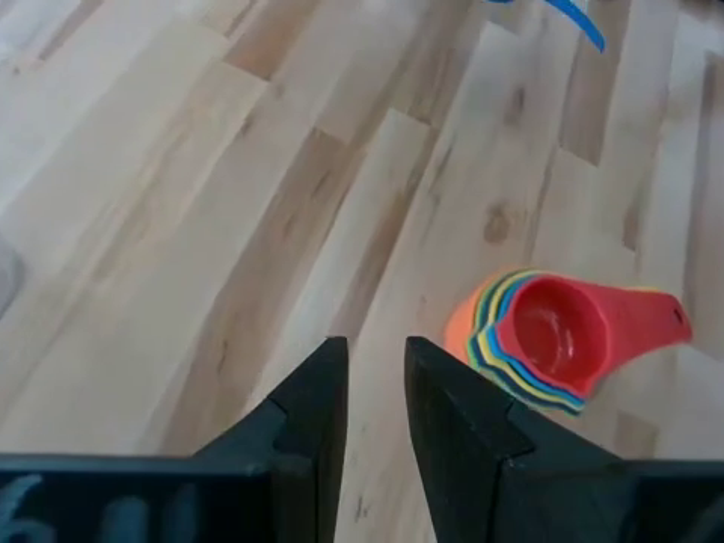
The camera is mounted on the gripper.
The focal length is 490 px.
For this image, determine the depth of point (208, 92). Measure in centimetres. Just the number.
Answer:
34.2
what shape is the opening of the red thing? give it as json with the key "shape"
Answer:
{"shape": "round"}
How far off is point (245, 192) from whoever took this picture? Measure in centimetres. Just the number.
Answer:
32.1
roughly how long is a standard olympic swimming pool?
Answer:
an olympic swimming pool is 50 meters long.
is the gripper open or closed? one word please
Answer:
open
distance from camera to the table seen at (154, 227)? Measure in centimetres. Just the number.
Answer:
29.6
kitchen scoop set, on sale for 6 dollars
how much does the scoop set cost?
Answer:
it costs 6 dollars.
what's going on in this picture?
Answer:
a black two-fingered gripper is over a light wood surface with a stack of colorful nested measuring cups on the right, the top one red.
